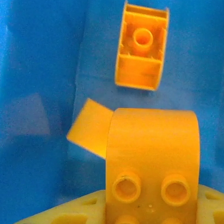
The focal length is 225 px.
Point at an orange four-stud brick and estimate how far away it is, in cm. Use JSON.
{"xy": [151, 150], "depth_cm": 7.4}
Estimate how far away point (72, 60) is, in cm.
17.2
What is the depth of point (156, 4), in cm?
19.9
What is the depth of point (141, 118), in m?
0.080
